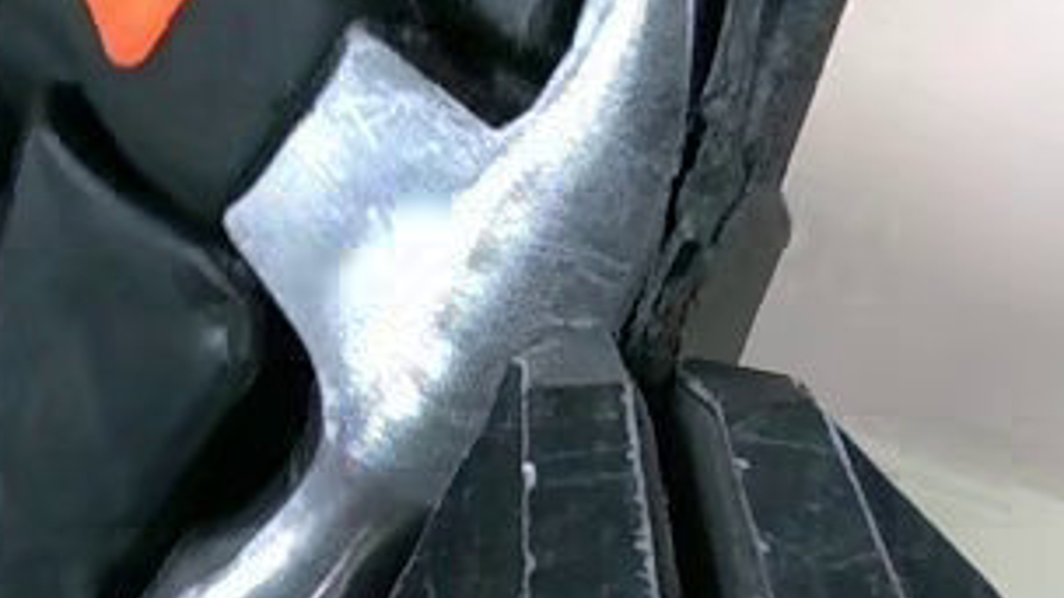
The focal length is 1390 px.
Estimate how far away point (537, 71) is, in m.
0.12
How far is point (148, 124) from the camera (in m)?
0.13
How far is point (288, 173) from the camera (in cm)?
12.6
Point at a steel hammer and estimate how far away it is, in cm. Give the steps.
Position in the image: (460, 274)
Edges: (321, 95), (634, 286)
Apparent span = √((634 − 321)² + (286 − 95)²) = 367 px
Actual span ≈ 3.3 cm
Depth = focal length × actual span ÷ apparent span = 1390 × 3.3 ÷ 367 = 12.5 cm
